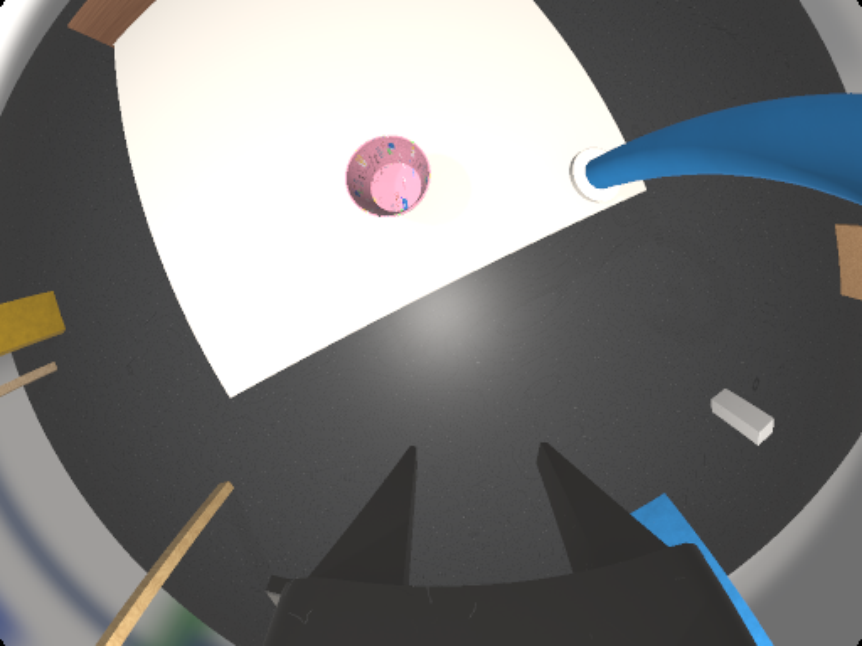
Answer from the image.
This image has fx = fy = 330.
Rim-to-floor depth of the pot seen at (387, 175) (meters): 0.085
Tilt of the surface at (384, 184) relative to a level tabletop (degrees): 0
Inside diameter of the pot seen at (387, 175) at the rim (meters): 0.105
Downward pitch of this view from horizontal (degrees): 77
